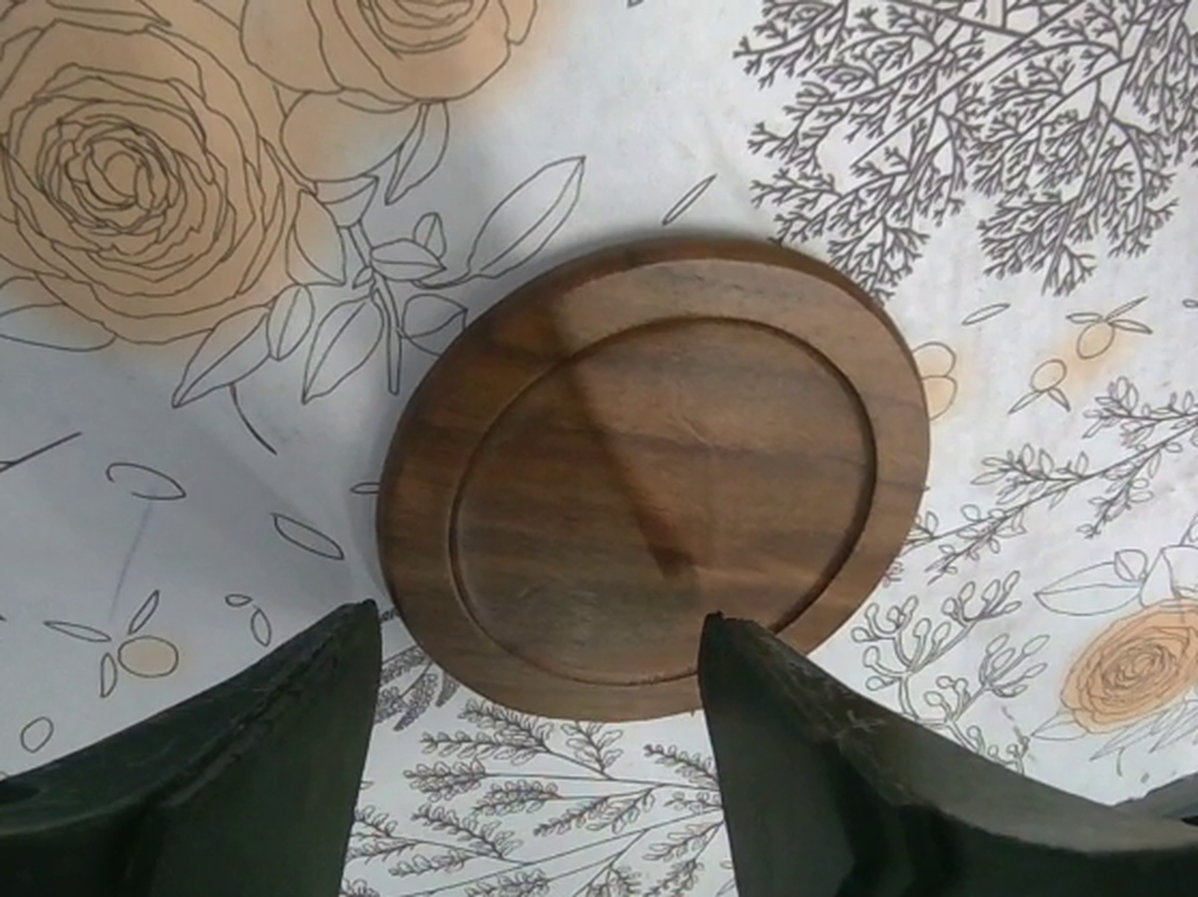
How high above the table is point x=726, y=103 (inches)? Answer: Its height is 0.0 inches.
